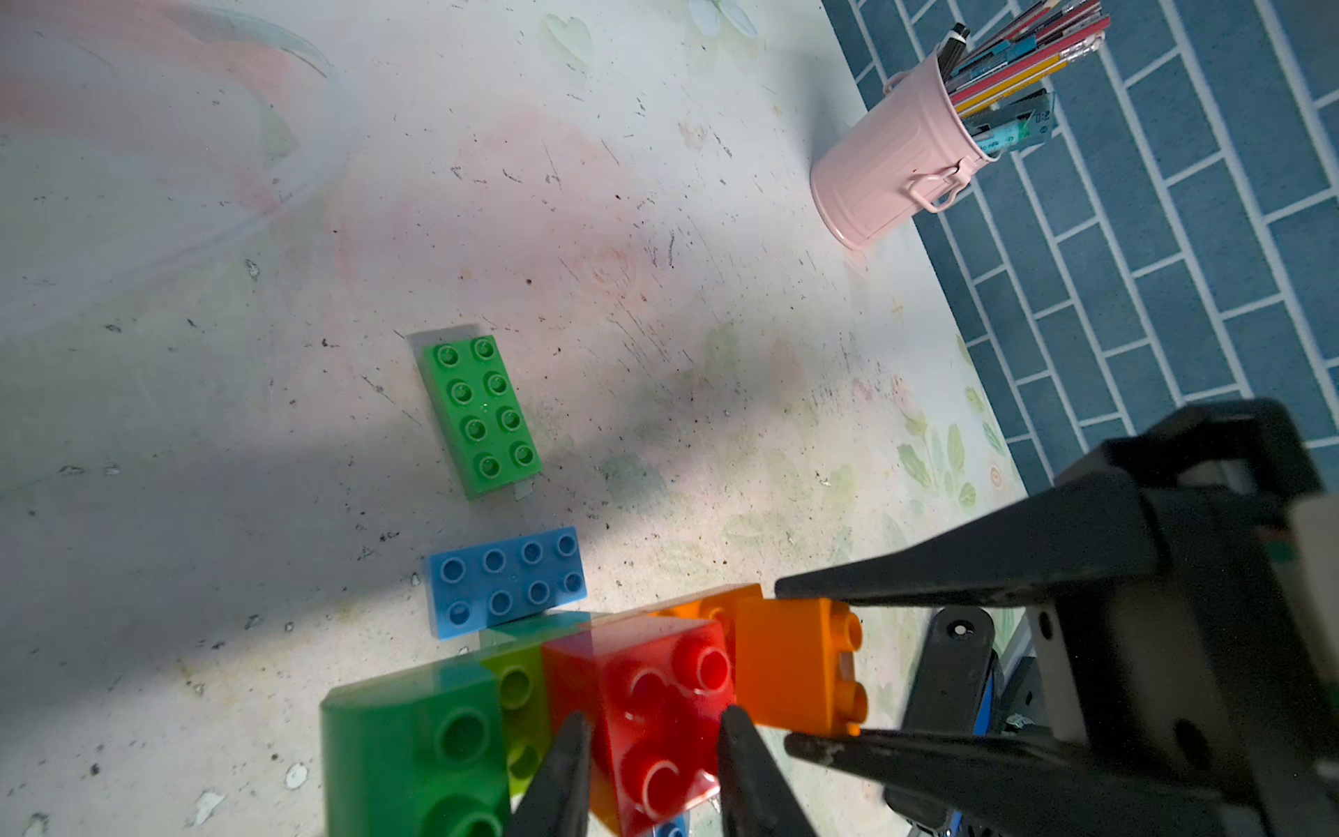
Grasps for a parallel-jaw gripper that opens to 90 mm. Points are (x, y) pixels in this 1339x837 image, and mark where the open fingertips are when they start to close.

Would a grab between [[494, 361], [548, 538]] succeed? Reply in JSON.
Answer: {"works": false, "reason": "finger_hits_object"}

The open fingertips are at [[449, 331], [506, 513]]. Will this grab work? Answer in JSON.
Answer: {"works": true}

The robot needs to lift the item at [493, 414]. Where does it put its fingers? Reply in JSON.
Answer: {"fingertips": [[416, 439], [530, 405]]}

